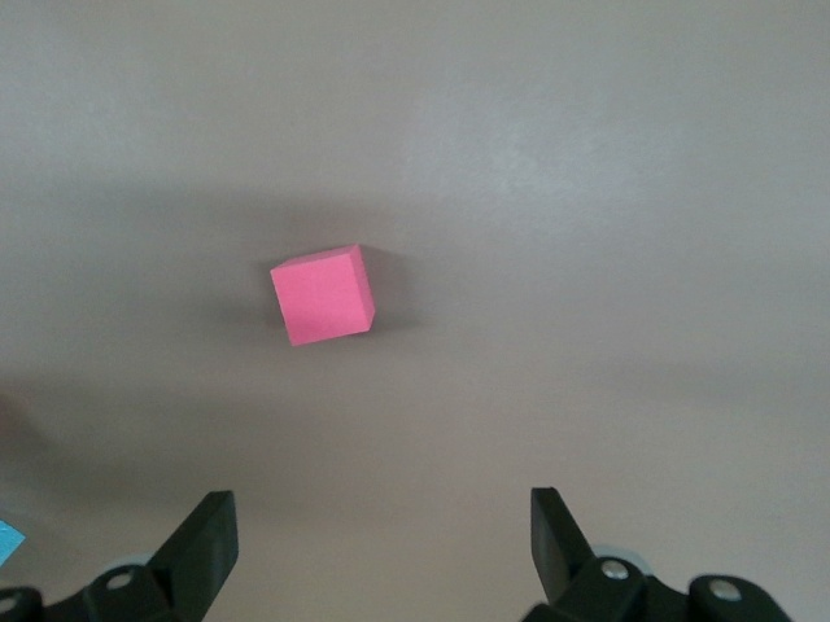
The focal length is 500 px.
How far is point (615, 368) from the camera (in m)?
0.441
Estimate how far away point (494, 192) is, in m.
0.404
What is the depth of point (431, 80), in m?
0.384
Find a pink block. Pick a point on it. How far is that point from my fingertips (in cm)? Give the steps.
Where the fingertips would meet: at (385, 495), depth ~ 16.4 cm
Pink block: at (324, 294), depth ~ 35.5 cm
Forward = object depth - fingertip depth = 35.5 - 16.4 = 19.1 cm
Right of the fingertips ~ -5.5 cm
Down from the fingertips ~ -7.3 cm
Total distance = sqrt(forward**2 + right**2 + down**2) = sqrt(19.1**2 + (-5.5)**2 + (-7.3)**2) = 21.2 cm
